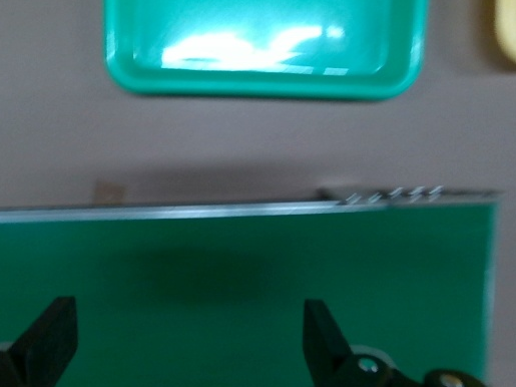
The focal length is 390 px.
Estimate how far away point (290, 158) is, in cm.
34.1
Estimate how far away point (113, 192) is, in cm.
35.1
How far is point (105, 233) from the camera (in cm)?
28.3
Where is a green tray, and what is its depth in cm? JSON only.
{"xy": [261, 16], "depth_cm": 32.4}
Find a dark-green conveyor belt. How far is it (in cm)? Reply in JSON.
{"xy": [195, 297], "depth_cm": 28.8}
